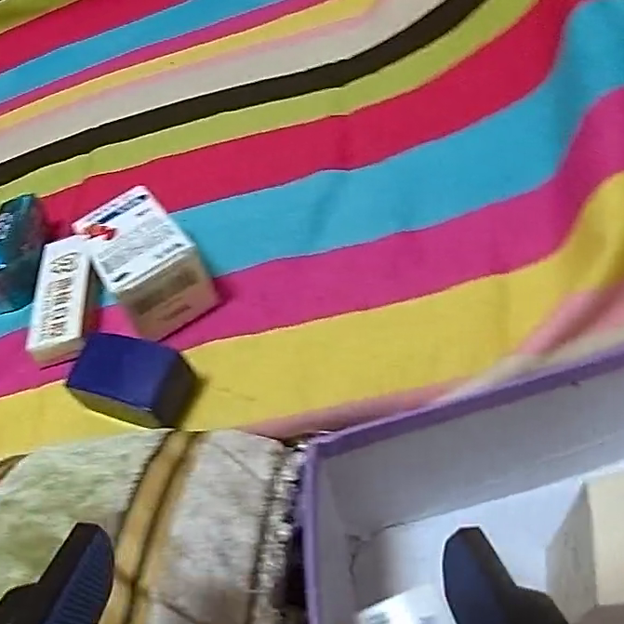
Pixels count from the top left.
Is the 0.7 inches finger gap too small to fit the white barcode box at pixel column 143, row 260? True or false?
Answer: True.
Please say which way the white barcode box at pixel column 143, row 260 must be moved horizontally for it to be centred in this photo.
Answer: Right.
